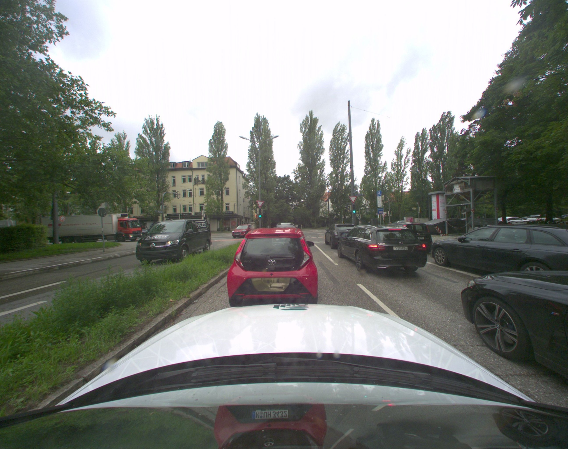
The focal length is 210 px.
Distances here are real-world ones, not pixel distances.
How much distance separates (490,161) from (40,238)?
35.0 m

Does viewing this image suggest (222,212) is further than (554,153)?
Yes

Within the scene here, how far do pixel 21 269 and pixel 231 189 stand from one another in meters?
52.6

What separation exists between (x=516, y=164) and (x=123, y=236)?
3764 cm

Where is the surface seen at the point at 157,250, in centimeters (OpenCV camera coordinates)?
(-564, 117, 917)

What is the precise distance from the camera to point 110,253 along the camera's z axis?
1321cm

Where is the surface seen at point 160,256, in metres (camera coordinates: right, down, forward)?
(-5.49, 1.40, 9.17)

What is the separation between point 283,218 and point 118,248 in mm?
45045

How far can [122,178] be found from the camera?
13864 millimetres

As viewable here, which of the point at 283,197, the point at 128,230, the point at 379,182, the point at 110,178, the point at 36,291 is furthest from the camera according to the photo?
the point at 283,197

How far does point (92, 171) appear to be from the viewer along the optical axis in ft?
44.1

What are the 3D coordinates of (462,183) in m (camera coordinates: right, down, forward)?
(12.52, -2.82, 15.30)

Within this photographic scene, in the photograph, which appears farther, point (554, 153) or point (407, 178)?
point (407, 178)

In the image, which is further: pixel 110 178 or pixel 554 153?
pixel 110 178

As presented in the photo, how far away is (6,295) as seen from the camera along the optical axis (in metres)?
5.35

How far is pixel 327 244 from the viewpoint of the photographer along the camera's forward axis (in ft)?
50.7

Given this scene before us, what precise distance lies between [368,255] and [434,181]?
72504 millimetres

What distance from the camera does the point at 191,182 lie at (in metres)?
60.6

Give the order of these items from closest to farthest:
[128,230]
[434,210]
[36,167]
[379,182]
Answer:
[36,167]
[434,210]
[128,230]
[379,182]

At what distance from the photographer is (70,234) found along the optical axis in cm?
2706

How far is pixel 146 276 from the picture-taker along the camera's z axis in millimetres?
4118

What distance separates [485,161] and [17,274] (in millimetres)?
24847

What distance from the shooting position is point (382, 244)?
590 cm
